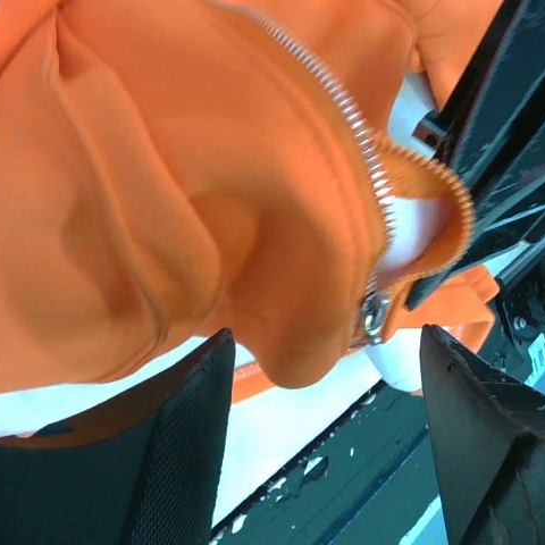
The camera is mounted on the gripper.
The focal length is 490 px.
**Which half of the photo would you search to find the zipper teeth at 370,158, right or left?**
right

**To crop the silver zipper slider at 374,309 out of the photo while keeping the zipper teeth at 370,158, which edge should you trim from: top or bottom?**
bottom

